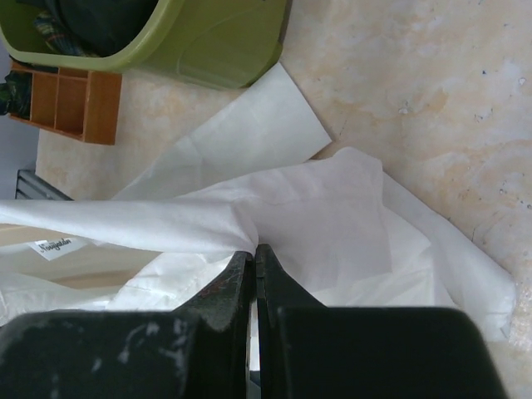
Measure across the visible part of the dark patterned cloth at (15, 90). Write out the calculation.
Real size ≈ 7.1 cm
Opposite edges: (14, 114), (16, 72)
Size in pixels = √((16 − 14)² + (114 − 72)²) = 42 px
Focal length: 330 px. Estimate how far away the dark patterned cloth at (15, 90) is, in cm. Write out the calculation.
Distance = focal length × real size / size in pixels = 330 × 7.1 / 42 = 55.8 cm
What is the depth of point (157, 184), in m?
0.421
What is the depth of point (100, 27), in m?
0.251
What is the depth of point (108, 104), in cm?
48.5
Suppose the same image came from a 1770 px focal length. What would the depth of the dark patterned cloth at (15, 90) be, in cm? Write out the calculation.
Distance = focal length × real size / size in pixels = 1770 × 7.1 / 42 = 299.2 cm
